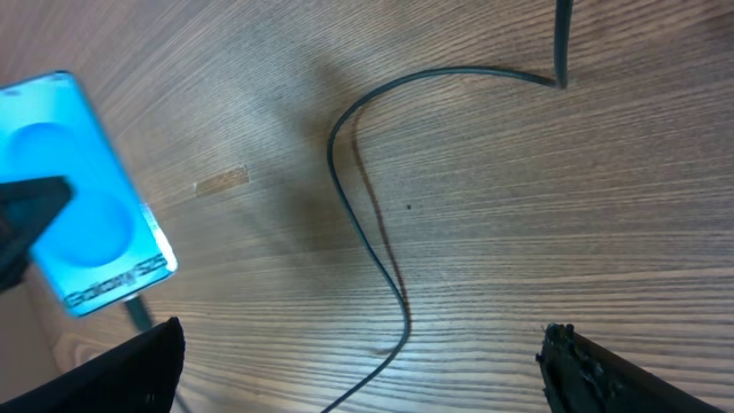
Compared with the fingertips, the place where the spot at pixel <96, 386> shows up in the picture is lower.
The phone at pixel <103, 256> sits 21.8 cm from the gripper's fingertips.
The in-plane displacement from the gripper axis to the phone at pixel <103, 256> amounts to 16.7 cm left and 5.7 cm down.
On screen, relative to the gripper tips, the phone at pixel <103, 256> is higher.
